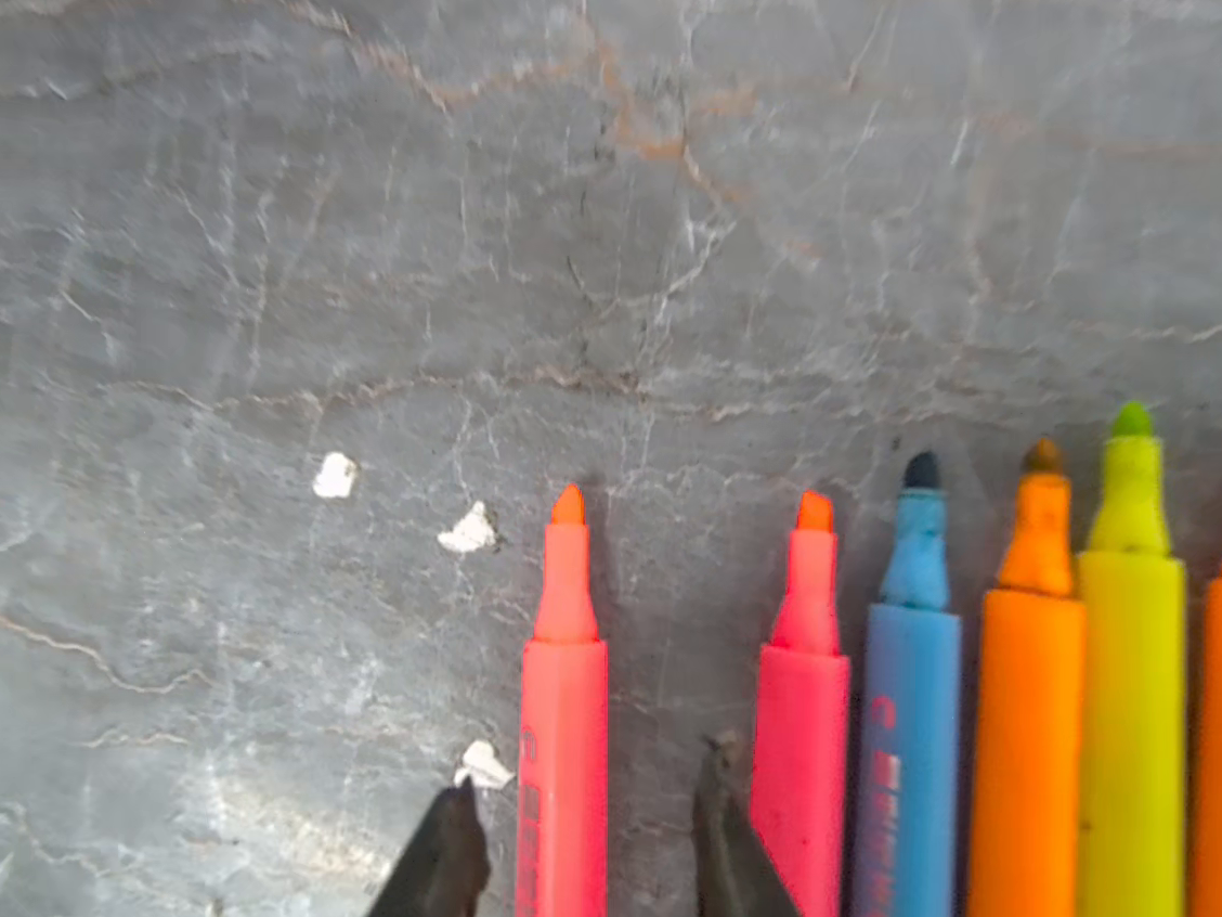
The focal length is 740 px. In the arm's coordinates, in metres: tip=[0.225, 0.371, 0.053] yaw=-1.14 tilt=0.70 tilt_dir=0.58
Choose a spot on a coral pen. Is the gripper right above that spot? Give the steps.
Coral pen: pixel (564, 689)
Going straight down, the gripper lands at: (590, 778)
Offset right in the picture ≈ -0.005 m
Offset up in the picture ≈ 0.013 m
Picture right, in the arm's axes = (cos(yaw), sin(yaw)) = (cos(-1.14), sin(-1.14)) = (0.418, -0.909)
Picture up, in the arm's axes = (-sin(yaw), cos(yaw)) = (0.909, 0.418)
Move = offset right · picture right + offset up · picture up = -0.005 · (0.418, -0.909) + 0.013 · (0.909, 0.418) = (0.010, 0.010) m
Target = tip + move = (0.225, 0.371) + (0.010, 0.010) = (0.235, 0.381) m
Distance to move = √(0.010² + 0.010²) = 0.014 m
Lined up (within 0.02 m)? 0.014 < 0.02, so yes
